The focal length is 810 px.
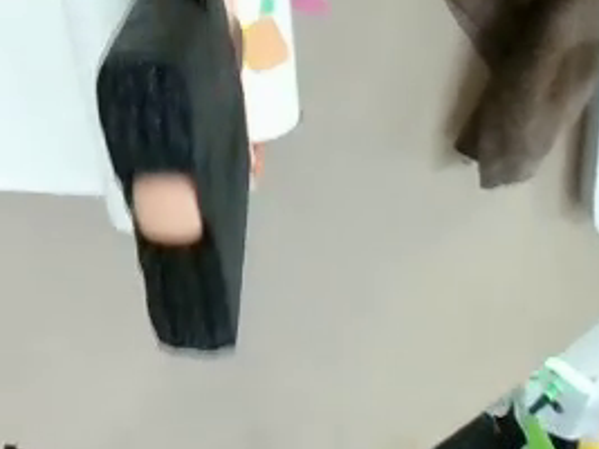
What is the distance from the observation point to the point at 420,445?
0.613 meters

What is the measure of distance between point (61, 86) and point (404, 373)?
1.216ft

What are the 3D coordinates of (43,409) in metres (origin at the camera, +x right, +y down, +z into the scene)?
(-0.122, 0.088, 0.367)

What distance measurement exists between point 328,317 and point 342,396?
70mm

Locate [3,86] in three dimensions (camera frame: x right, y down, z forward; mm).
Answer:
(-98, -47, 254)

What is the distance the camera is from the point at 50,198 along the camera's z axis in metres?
0.329

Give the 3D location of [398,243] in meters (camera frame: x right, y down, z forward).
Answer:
(0.060, 0.011, 0.489)

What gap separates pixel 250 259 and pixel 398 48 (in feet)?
0.451

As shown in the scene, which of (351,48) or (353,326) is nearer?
(351,48)

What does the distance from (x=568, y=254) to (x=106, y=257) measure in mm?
422

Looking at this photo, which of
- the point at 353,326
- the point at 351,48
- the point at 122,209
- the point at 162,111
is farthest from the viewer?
the point at 353,326

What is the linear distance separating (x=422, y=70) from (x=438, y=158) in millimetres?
62

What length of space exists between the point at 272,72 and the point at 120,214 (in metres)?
0.086

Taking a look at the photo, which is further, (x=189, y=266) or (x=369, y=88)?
(x=369, y=88)

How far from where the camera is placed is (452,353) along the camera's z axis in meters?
0.584

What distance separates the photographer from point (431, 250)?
0.514 meters

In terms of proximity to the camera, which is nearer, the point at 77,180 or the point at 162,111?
the point at 162,111

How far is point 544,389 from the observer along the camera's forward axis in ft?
3.159

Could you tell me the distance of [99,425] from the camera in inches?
15.56

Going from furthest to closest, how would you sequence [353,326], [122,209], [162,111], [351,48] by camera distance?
[353,326] > [351,48] > [122,209] > [162,111]

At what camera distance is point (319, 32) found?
387mm

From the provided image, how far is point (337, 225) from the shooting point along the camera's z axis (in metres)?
0.449

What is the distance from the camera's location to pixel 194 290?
17.8cm
